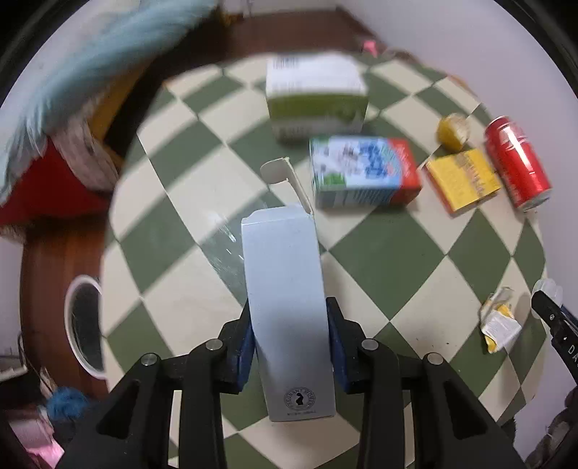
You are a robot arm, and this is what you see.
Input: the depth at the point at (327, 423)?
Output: 0.135 meters
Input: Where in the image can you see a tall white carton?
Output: (287, 303)
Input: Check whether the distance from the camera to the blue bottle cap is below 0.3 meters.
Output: no blue bottle cap in this image
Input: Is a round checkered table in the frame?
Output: yes
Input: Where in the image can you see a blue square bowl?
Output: not visible
